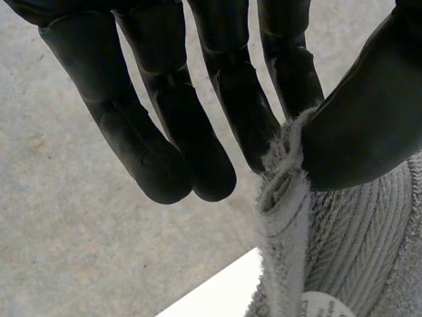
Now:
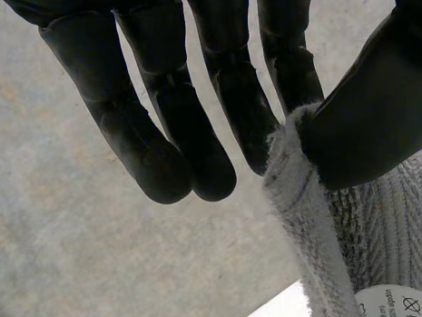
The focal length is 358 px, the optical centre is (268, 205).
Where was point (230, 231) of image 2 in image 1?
[155, 221]
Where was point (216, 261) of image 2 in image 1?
[141, 250]
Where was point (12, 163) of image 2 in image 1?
out of view
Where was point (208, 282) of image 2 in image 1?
[132, 272]
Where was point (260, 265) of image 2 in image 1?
[186, 255]
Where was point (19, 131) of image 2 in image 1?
out of view
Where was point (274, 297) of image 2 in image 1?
[199, 285]
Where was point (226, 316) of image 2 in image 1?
[151, 304]
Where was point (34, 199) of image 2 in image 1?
out of view
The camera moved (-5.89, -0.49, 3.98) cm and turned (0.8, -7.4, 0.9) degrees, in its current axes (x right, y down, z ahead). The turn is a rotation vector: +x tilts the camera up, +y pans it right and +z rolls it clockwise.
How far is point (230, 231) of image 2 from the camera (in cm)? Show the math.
Match in image 1: (155, 221)
Lens distortion: small
Without the rotation = (155, 221) rotated by (-0.8, 7.4, -0.9) degrees = (204, 227)
Shift in x = 204 - 230 = -26 px
Pixels from centre = 204 - 268 = -64 px
Depth = (focal length * move right - pixels from centre * move ahead) / shift = (358 * (-5.89) - (-64) * 3.98) / (-26) = (-2108.62 - (-254.72)) / (-26) = -1853.9 / (-26) = 71.3 cm
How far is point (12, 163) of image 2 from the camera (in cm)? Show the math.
Match in image 1: out of view, so can't triangulate
Depth ≈ 62.3 cm
